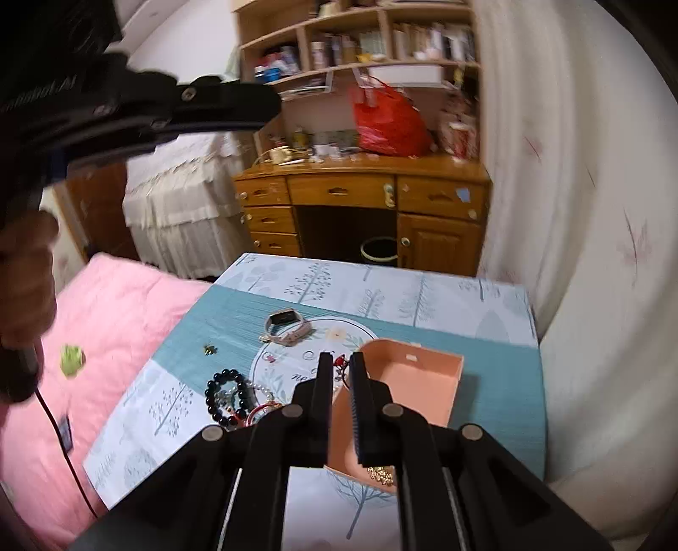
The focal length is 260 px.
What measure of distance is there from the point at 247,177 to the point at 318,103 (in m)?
0.647

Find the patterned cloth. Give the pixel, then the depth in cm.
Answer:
(485, 335), 35.6 cm

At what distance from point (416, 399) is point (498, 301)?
0.245 metres

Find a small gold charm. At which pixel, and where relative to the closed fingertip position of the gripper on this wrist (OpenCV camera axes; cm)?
(209,349), offset (-23.2, 6.6, 28.0)

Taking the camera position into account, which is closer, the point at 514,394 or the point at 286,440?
the point at 286,440

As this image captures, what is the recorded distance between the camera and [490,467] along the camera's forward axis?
0.051 meters

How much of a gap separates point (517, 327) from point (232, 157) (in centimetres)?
150.4

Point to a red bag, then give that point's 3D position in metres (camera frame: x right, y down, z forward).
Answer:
[387,122], at (0.190, -0.676, 0.862)

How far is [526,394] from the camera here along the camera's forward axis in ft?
0.879

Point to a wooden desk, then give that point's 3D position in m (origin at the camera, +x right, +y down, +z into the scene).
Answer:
(360, 185), at (0.080, -0.420, 0.967)

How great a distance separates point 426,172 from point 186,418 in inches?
38.36

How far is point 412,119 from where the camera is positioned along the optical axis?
870 mm

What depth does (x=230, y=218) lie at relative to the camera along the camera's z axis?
134.6cm

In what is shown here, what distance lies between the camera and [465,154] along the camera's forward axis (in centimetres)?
88.3

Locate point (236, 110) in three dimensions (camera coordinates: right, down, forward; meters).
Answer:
(-0.040, -0.070, 0.076)

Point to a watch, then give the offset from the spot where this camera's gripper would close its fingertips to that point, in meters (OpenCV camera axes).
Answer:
[287,326], offset (-0.090, 0.022, 0.303)

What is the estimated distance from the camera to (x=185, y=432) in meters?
0.289

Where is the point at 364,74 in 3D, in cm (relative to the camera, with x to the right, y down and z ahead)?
(10.6, -95.5, 83.8)

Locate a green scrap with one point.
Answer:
[71, 354]

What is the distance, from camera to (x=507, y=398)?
0.274m

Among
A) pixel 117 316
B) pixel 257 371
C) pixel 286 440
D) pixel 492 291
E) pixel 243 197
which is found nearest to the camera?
pixel 286 440

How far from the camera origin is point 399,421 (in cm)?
7.2

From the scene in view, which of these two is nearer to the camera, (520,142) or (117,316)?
(520,142)
